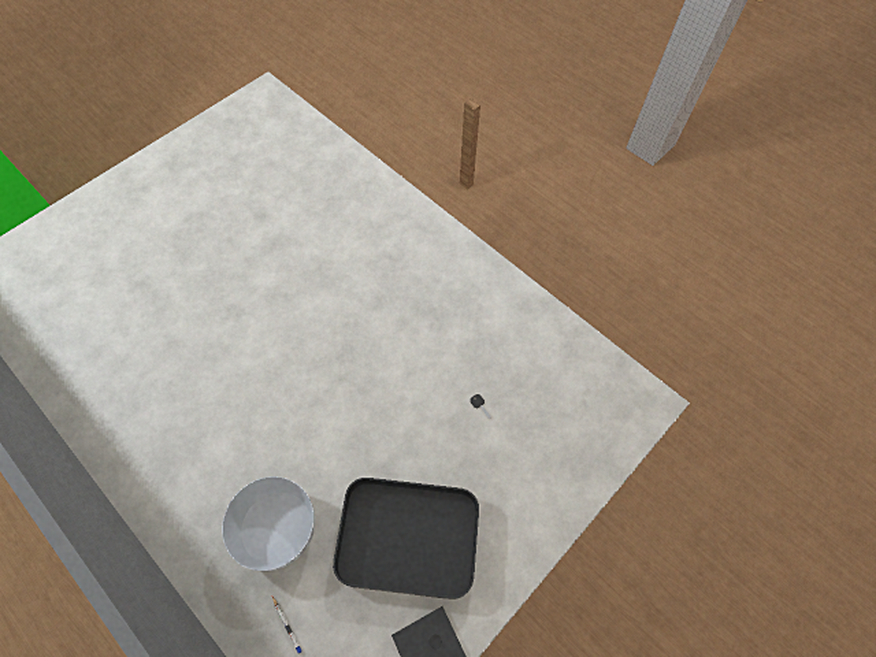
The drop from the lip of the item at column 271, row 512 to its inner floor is 6.2 cm.
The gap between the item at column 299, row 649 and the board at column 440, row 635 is 14.9 cm.
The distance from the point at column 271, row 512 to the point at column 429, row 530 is 29.0 cm.
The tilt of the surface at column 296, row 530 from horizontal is 0 deg.
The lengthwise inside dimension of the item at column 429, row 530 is 23.6 cm.
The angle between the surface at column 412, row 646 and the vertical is 90 deg.
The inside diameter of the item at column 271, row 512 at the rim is 15.3 cm.
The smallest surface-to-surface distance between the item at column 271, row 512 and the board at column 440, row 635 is 20.1 cm.
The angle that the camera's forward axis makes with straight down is 27 deg.
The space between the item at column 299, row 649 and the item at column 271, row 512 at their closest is 4.4 cm.
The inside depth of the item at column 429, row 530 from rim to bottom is 3.6 cm.
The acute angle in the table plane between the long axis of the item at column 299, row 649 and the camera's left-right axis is 56 deg.
